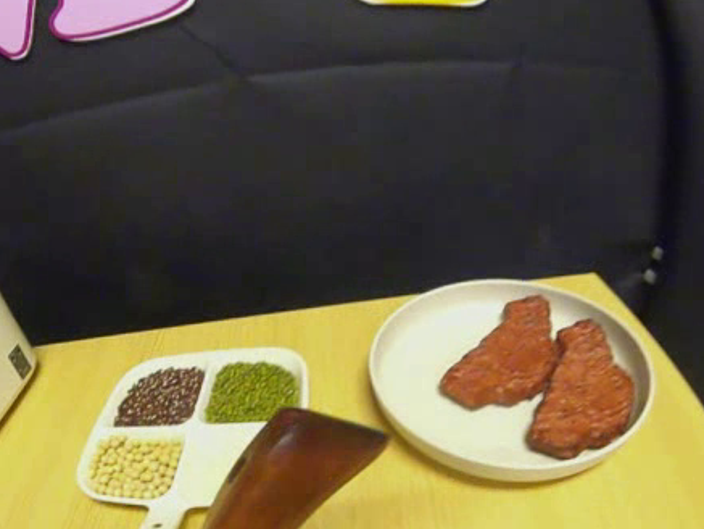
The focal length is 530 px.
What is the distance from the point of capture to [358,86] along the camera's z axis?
0.506 metres

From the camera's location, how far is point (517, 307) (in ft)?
1.308

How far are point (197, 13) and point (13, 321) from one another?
38.8 centimetres

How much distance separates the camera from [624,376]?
1.012 feet

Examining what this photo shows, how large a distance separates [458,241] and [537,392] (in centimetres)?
30.0

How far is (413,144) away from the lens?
21.32 inches

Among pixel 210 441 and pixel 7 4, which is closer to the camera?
pixel 210 441

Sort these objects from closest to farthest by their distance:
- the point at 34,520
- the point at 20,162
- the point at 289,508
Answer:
the point at 289,508
the point at 34,520
the point at 20,162

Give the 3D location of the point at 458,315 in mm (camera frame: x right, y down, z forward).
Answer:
(87, 43, 413)

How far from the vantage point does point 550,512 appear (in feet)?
0.811

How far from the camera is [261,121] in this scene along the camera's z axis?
507 millimetres

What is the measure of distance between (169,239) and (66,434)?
27.8cm

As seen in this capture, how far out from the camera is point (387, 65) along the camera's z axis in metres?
0.501

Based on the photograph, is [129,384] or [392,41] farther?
[392,41]

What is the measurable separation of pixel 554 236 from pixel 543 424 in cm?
38.6

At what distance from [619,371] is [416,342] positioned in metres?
0.156

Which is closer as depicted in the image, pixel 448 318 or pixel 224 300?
pixel 448 318

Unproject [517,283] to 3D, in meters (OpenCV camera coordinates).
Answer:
(0.137, 0.012, 0.412)

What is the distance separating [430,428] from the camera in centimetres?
30.8

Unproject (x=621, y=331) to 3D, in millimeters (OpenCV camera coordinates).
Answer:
(200, 42, 339)

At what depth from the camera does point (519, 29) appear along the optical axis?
0.500 metres

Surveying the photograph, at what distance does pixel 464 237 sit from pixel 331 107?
22.1 centimetres

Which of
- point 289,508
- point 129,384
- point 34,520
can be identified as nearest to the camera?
point 289,508
